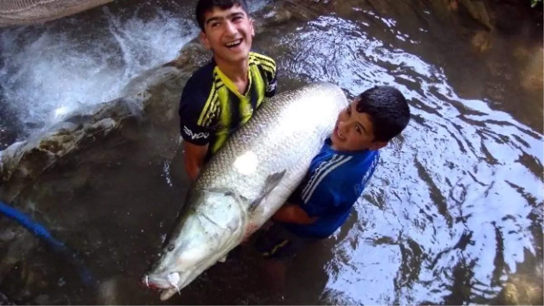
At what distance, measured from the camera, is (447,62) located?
4594 millimetres

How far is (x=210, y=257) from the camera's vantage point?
7.75 feet

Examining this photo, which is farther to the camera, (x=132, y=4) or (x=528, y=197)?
(x=132, y=4)

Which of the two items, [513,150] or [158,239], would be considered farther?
[513,150]

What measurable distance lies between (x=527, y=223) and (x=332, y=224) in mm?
1612

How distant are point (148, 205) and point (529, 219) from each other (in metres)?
2.44

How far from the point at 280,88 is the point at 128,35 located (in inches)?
59.2

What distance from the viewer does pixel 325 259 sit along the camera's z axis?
11.1 feet

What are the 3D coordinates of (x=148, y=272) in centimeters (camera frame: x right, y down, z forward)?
(-50, 49, 227)

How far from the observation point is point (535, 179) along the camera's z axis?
3801 millimetres

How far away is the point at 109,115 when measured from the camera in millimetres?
3768

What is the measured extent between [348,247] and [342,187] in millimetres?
1096

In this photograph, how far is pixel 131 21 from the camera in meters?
4.91

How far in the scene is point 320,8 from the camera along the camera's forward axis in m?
4.93

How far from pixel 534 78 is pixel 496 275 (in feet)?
6.32

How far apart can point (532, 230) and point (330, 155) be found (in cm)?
181

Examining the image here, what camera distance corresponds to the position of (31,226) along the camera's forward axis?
10.3ft

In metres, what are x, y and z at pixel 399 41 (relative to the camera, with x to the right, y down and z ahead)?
(1.09, -0.94, 4.73)

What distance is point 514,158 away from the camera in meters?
3.94

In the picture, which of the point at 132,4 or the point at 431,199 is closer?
the point at 431,199

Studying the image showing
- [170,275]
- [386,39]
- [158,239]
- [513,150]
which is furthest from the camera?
[386,39]

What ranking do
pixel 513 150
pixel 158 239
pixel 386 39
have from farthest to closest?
1. pixel 386 39
2. pixel 513 150
3. pixel 158 239

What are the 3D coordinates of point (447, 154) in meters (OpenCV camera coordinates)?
(1.24, 0.01, 3.91)
